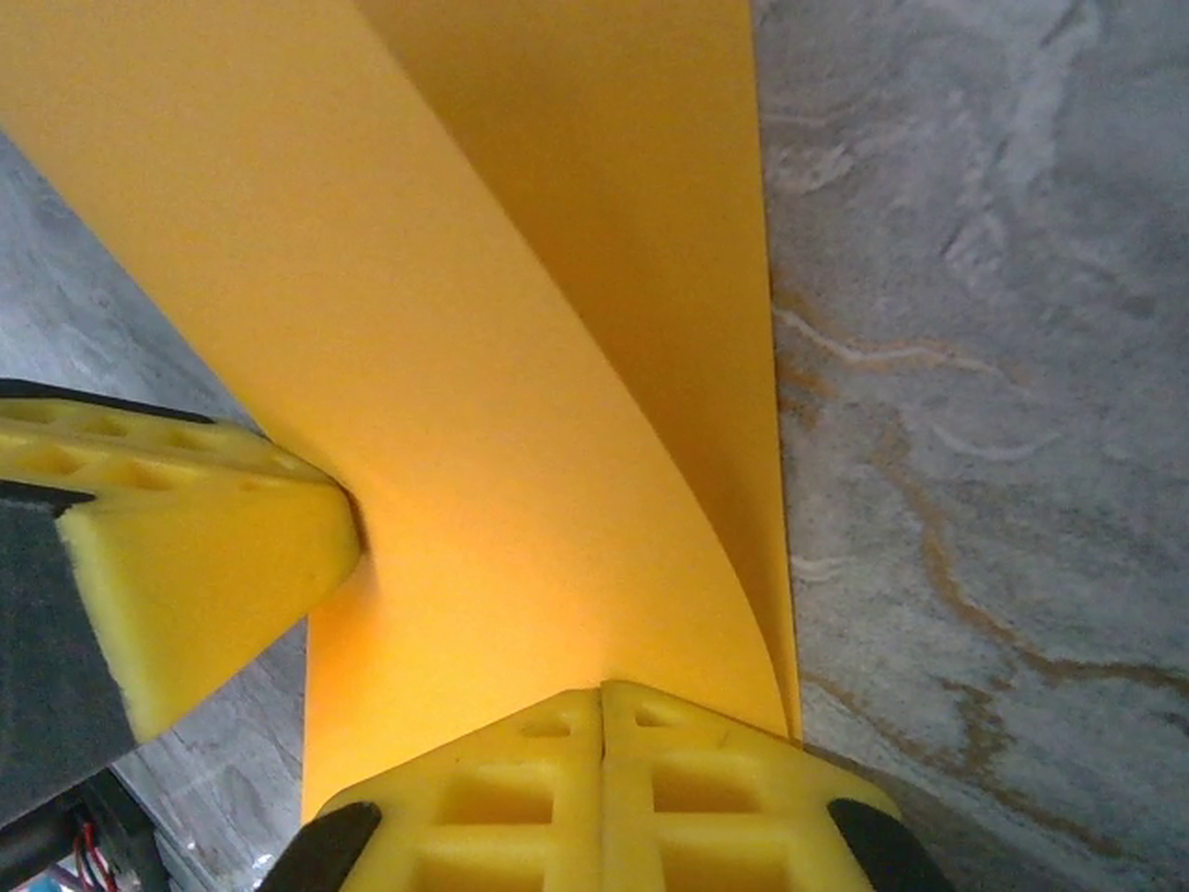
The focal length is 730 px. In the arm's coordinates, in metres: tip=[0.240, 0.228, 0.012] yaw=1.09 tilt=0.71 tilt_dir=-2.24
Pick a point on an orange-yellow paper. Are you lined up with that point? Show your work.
Orange-yellow paper: at (489, 305)
Spot straight below the gripper: (611, 716)
Error right in the image ≈ -0.015 m
Error up in the image ≈ 0.052 m
Image right, in the arm's axes = (cos(yaw), sin(yaw)) = (cos(1.09), sin(1.09)) = (0.462, 0.887)
Image up, in the arm's axes = (-sin(yaw), cos(yaw)) = (-0.887, 0.462)
Move = error right × image right + error up × image up = -0.015 × (0.462, 0.887) + 0.052 × (-0.887, 0.462) = (-0.053, 0.011) m
Goal = tip + move = (0.240, 0.228) + (-0.053, 0.011) = (0.187, 0.239) m
Distance to move = √((-0.053)² + 0.011²) = 0.054 m
Lined up (within 0.02 m)? 0.054 ≥ 0.02, so no
